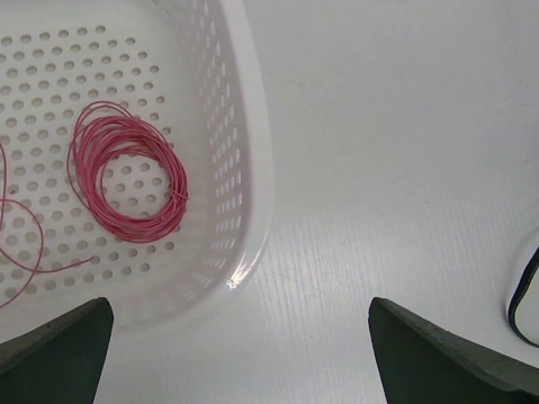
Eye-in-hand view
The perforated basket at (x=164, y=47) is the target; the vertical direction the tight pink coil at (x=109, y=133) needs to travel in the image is up.
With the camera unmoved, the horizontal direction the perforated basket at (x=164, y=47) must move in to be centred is right.
